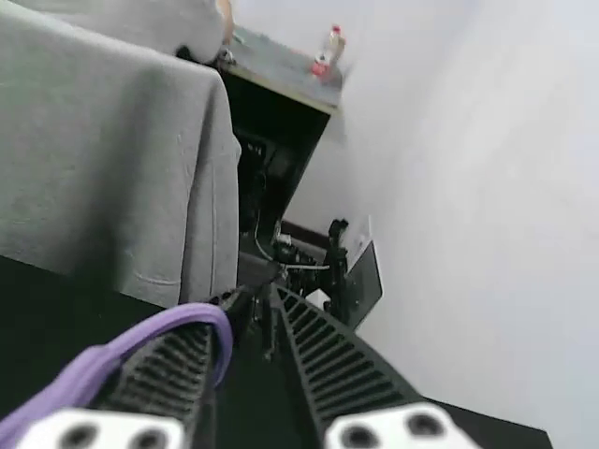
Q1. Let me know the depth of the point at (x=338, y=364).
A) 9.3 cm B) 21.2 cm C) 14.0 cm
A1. A) 9.3 cm

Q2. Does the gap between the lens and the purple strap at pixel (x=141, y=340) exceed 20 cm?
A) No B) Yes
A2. A) No

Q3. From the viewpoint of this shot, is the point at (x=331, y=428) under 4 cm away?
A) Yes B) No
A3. B) No

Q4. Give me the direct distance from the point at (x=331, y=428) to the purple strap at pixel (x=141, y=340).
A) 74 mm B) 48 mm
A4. B) 48 mm

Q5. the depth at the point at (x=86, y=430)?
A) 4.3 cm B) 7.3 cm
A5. B) 7.3 cm

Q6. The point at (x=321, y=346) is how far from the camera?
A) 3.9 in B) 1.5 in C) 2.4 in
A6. A) 3.9 in

